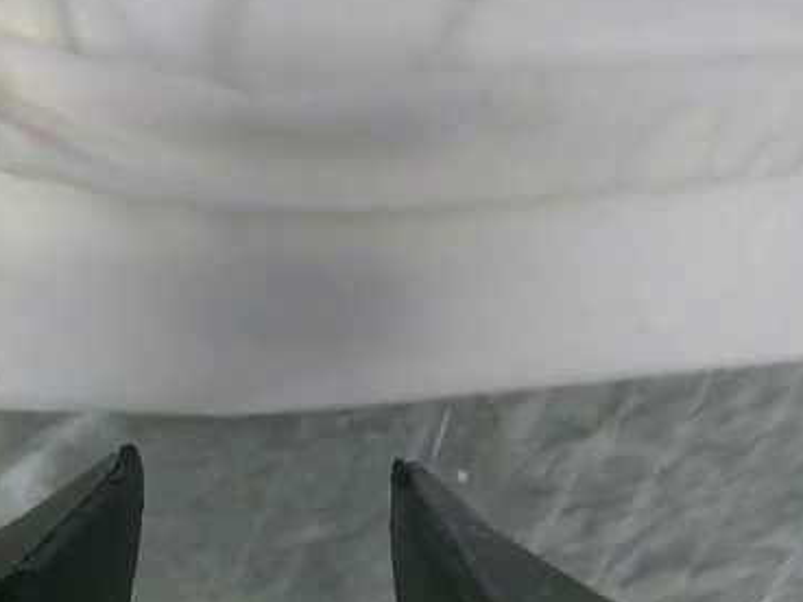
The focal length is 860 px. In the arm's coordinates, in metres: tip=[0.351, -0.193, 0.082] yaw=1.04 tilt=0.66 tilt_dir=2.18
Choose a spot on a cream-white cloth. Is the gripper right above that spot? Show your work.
Cream-white cloth: at (7, 127)
Going straight down, the gripper lands at: (196, 375)
Gap right in the picture ≈ -0.039 m
Gap up in the picture ≈ 0.058 m
Picture right, in the arm's axes = (cos(yaw), sin(yaw)) = (cos(1.04), sin(1.04)) = (0.506, 0.862)
Picture up, in the arm's axes = (-sin(yaw), cos(yaw)) = (-0.862, 0.506)
Move = gap right × picture right + gap up × picture up = -0.039 × (0.506, 0.862) + 0.058 × (-0.862, 0.506) = (-0.070, -0.004) m
Goal = tip + move = (0.351, -0.193) + (-0.070, -0.004) = (0.281, -0.197) m
Length of the move = √((-0.070)² + (-0.004)²) = 0.070 m
Lined up (within 0.02 m)? 0.070 ≥ 0.02, so no
